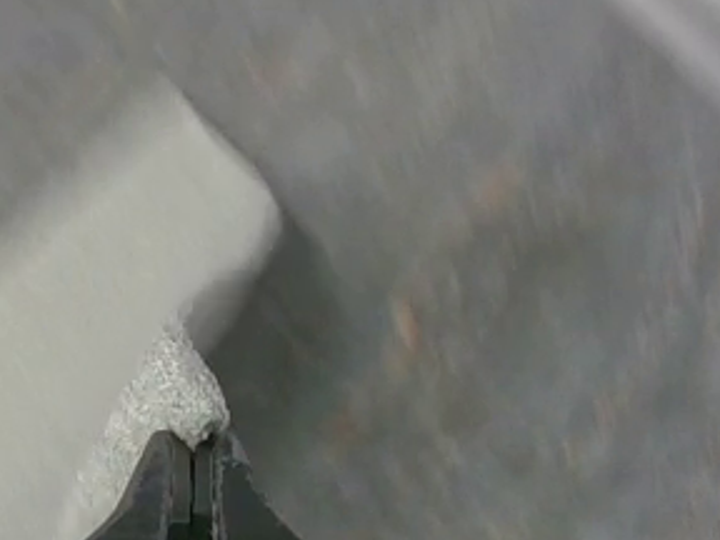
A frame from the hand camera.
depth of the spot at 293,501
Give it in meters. 0.466
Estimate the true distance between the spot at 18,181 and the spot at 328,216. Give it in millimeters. 200
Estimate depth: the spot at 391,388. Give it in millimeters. 469
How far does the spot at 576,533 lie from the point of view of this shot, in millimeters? 429
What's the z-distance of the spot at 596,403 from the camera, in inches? 17.4
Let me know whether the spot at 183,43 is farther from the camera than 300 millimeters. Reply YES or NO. YES
